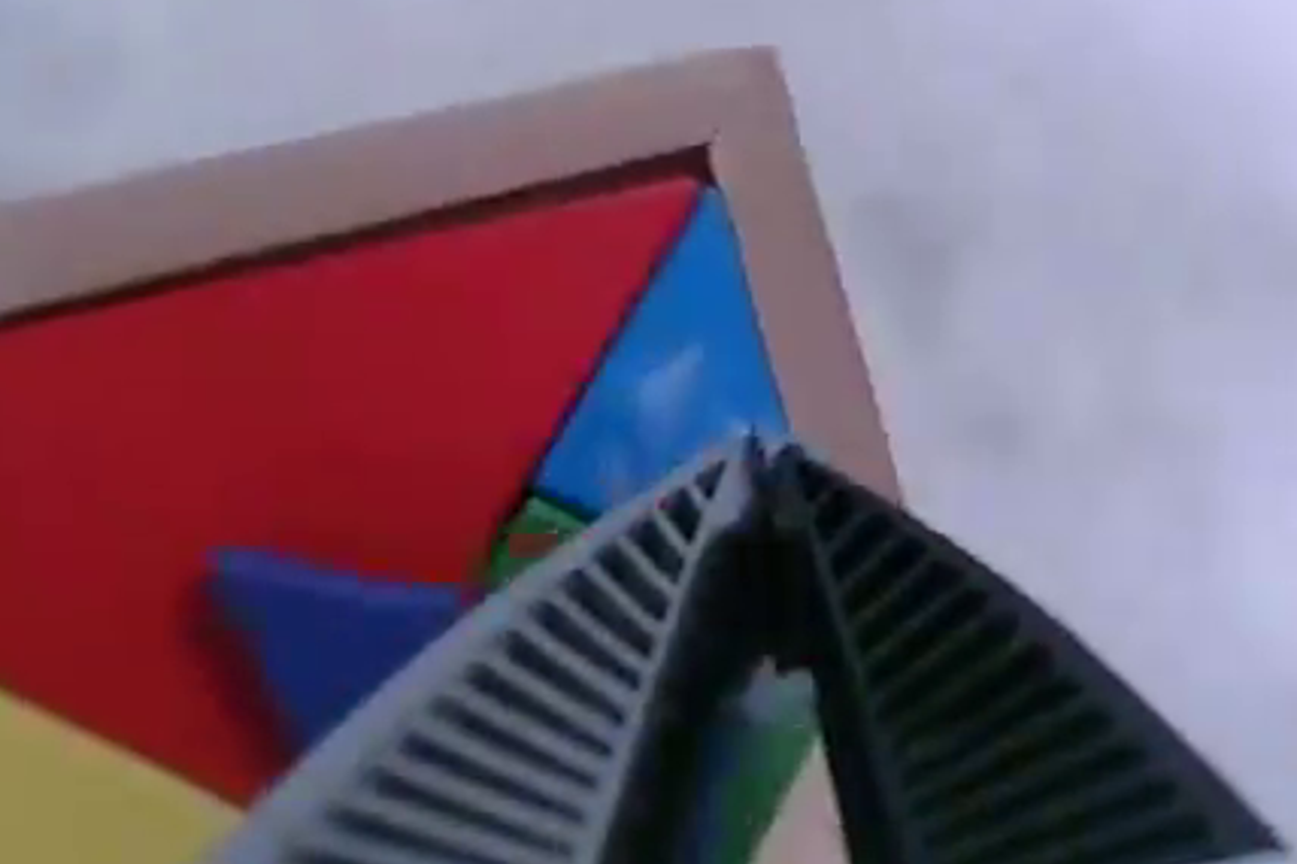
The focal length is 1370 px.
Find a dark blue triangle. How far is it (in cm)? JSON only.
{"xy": [325, 635], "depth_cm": 11.2}
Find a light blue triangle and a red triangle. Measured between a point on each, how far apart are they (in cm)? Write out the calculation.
Light blue triangle: at (683, 380), depth ~ 12.7 cm
Red triangle: at (346, 407), depth ~ 11.9 cm
Gap across the image ~ 2.8 cm
Depth gap = 12.7 - 11.9 = 0.8 cm
Distance = sqrt(gap across the image**2 + depth gap**2) = sqrt(2.8**2 + 0.8**2) = 2.9 cm
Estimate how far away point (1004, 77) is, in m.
0.152
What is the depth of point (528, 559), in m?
0.120
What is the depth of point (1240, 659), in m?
0.147
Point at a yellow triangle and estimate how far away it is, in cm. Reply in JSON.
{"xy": [16, 810], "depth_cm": 10.7}
